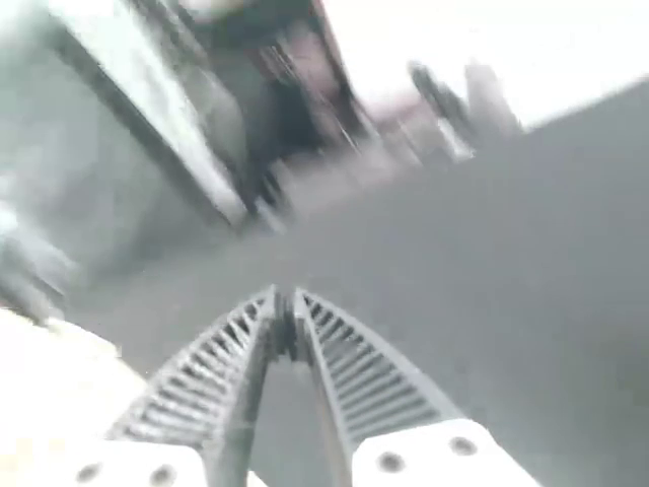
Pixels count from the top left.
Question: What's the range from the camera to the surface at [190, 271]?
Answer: 50 centimeters

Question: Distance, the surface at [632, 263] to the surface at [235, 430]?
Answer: 31 centimeters

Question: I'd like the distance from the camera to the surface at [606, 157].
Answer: 38 centimeters

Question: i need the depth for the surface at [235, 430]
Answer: 9 centimeters

